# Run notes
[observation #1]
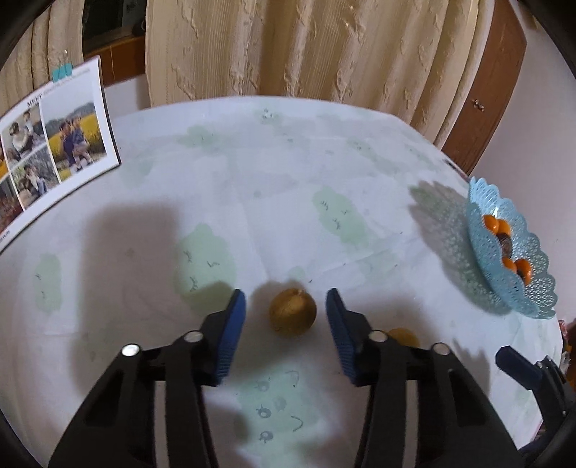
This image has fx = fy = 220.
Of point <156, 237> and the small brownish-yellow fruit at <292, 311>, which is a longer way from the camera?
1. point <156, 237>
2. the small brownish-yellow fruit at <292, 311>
1
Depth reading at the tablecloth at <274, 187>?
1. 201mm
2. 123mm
1
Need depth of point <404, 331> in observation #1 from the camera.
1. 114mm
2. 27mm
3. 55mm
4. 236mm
1
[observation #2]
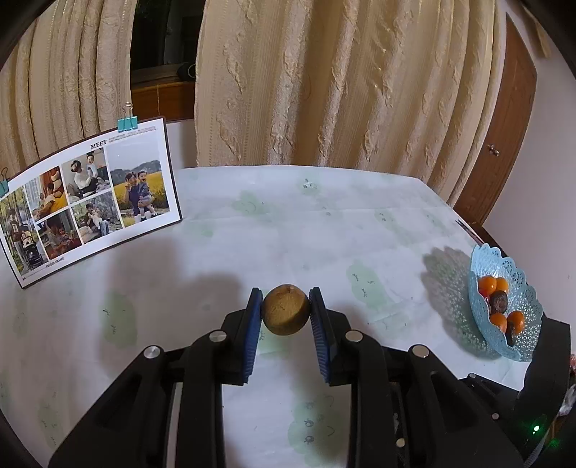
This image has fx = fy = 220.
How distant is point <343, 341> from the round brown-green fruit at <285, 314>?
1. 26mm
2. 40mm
2
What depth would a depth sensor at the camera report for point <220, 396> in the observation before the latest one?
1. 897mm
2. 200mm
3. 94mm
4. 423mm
3
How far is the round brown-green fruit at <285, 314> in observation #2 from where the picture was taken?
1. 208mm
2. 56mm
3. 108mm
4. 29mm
3
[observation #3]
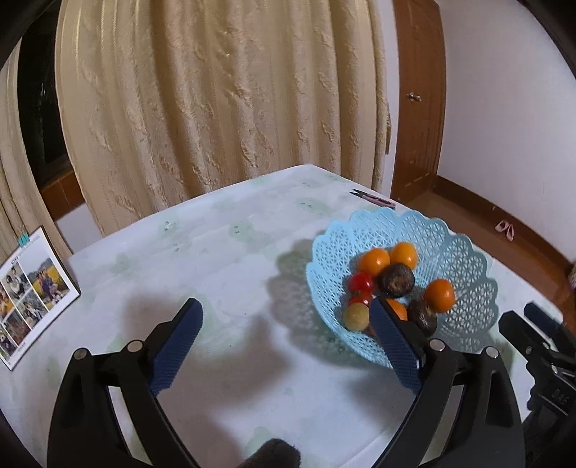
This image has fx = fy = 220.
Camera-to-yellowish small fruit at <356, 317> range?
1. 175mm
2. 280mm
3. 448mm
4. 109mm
1
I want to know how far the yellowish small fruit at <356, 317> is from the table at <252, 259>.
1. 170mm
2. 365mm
1
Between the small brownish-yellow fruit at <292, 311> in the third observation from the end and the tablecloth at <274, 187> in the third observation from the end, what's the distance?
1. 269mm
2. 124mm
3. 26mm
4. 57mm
2
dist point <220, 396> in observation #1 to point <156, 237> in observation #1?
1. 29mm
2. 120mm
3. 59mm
2
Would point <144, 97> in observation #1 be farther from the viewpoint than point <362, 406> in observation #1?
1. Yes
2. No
1
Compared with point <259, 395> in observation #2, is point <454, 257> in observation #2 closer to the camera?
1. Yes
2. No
2
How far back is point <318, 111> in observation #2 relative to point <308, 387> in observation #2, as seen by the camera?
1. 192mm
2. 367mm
2
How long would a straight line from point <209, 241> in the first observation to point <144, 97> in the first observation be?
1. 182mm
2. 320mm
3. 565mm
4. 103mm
3
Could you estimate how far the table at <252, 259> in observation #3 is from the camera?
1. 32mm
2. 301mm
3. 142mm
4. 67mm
2
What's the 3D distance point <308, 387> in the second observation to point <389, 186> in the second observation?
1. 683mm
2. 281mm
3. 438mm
3
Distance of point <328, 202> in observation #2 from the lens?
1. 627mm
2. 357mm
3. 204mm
2
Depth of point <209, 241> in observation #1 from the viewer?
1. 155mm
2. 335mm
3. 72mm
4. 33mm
1
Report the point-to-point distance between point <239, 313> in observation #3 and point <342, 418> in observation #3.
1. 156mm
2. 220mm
1
